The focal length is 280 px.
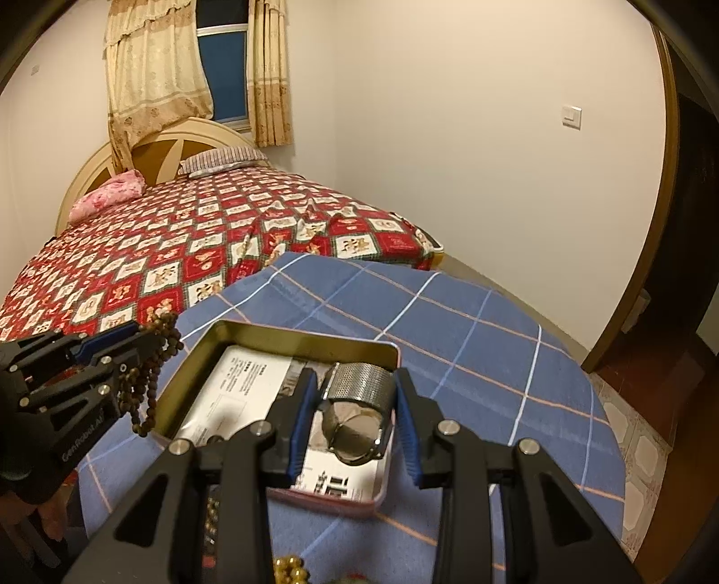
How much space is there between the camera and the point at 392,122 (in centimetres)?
155.5

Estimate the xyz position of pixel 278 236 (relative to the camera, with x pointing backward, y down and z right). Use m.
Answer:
(-0.541, -0.142, -0.149)

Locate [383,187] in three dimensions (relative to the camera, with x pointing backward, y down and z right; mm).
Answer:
(-1908, -888, 246)

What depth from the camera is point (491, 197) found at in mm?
1201

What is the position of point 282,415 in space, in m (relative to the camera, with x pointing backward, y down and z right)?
(-0.080, 0.035, -0.021)

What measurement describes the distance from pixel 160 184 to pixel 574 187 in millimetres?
2592

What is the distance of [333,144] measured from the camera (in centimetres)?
226.6

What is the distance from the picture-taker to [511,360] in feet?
0.938

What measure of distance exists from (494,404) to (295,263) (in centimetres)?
34.1

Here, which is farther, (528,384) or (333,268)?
(333,268)

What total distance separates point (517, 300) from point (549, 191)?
23.66 inches

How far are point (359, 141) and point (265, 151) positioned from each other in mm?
811

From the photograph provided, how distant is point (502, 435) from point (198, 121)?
96.55 inches

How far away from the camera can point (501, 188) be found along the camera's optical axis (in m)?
1.125

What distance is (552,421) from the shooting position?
0.694ft

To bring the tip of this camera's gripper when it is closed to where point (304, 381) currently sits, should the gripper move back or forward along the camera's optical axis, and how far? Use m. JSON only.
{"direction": "back", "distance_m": 0.029}

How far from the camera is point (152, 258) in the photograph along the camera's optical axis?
49.7 cm

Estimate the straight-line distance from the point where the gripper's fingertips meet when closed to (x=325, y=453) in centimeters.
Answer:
12.3

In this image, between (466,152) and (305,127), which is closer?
(466,152)

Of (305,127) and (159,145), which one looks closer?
(159,145)

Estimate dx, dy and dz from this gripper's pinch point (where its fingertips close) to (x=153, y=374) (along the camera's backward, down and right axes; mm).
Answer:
(-29, 14, -145)

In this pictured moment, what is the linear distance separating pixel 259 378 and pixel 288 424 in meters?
0.218

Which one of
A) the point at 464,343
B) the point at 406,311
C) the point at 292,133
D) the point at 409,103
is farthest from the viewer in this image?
the point at 292,133

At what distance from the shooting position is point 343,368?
0.106 m

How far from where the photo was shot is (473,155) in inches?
46.55

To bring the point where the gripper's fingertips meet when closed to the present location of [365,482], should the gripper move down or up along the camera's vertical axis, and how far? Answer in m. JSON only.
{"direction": "down", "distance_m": 0.103}

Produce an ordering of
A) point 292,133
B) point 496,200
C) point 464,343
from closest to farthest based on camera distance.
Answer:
point 464,343, point 496,200, point 292,133
